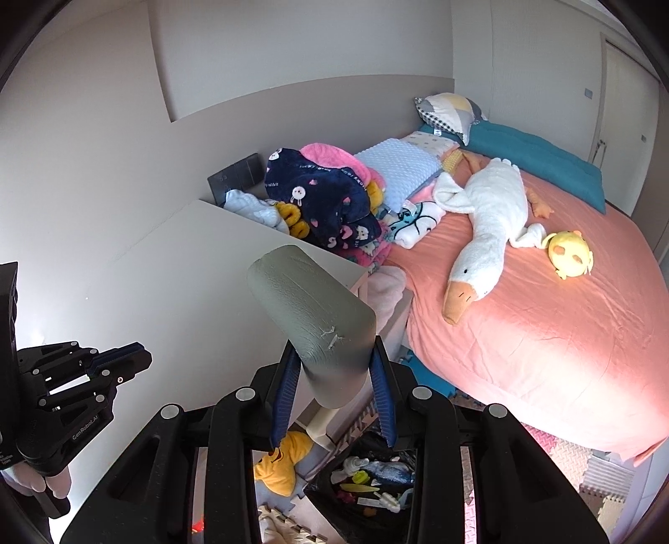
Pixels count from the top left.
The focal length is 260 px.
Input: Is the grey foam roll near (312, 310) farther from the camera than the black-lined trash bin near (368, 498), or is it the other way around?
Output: the black-lined trash bin
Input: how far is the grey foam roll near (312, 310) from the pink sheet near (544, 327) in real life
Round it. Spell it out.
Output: seventy-five centimetres
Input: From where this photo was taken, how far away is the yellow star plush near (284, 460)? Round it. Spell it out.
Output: seventy-two centimetres
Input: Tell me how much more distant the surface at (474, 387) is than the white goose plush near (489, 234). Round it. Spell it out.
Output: eleven centimetres
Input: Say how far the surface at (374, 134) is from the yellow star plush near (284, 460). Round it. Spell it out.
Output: one hundred forty-two centimetres
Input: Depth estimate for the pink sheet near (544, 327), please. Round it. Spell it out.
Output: fifty-four centimetres
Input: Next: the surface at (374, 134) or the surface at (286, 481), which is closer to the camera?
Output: the surface at (286, 481)
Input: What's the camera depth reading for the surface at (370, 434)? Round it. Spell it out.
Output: sixty-six centimetres
